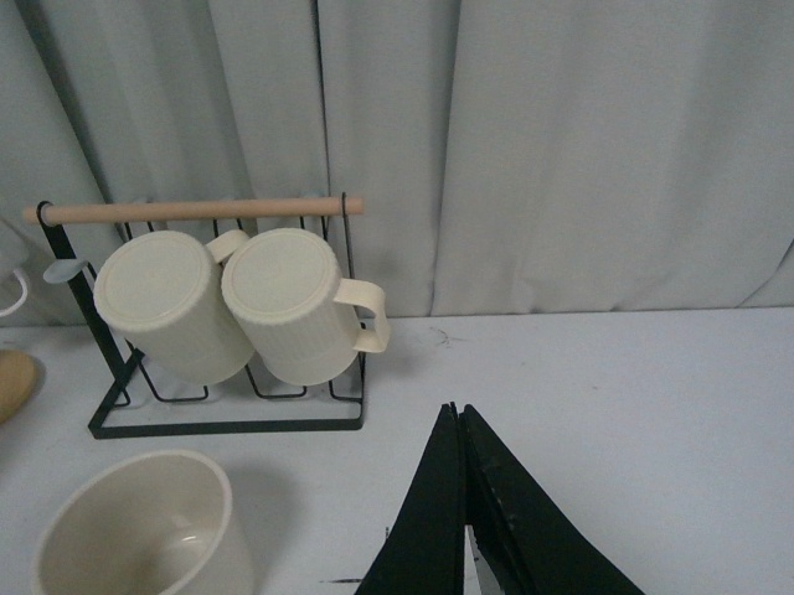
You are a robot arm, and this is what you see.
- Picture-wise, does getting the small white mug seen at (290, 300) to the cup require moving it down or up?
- down
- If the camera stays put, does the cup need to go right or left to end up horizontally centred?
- right
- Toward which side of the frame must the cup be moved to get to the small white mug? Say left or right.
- right
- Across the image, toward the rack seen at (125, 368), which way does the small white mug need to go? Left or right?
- left
